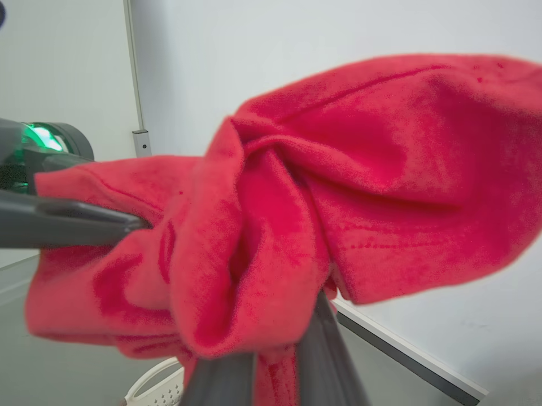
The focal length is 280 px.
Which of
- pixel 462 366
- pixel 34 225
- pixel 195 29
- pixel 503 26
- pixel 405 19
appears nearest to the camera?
pixel 34 225

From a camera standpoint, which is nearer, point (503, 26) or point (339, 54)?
point (503, 26)

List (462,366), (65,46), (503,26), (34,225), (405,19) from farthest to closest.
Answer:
1. (65,46)
2. (462,366)
3. (405,19)
4. (503,26)
5. (34,225)

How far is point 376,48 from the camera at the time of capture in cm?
49.2

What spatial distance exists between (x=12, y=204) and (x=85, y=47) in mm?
837

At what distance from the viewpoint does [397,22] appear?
0.456 m

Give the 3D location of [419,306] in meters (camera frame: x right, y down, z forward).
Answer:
(0.318, 0.222, 0.558)

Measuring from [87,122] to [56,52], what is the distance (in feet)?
0.541

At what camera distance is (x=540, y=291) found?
0.396 meters

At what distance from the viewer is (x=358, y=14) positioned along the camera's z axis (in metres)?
0.498

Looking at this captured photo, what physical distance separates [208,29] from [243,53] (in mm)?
161

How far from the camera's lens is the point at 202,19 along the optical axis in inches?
31.67

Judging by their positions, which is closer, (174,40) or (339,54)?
(339,54)

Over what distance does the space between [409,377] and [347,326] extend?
0.607ft

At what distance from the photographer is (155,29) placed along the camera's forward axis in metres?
0.870

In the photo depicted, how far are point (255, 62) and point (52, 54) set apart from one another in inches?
18.71

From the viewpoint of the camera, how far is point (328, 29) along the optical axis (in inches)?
21.46

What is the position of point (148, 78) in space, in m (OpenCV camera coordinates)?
(-0.397, -0.402, 0.928)

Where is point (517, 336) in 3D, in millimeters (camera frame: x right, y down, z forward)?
(433, 233, 433)

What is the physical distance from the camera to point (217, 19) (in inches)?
29.97

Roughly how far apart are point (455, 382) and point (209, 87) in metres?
0.990

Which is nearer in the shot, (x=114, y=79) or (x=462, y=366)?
(x=462, y=366)

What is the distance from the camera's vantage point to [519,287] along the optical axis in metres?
0.417
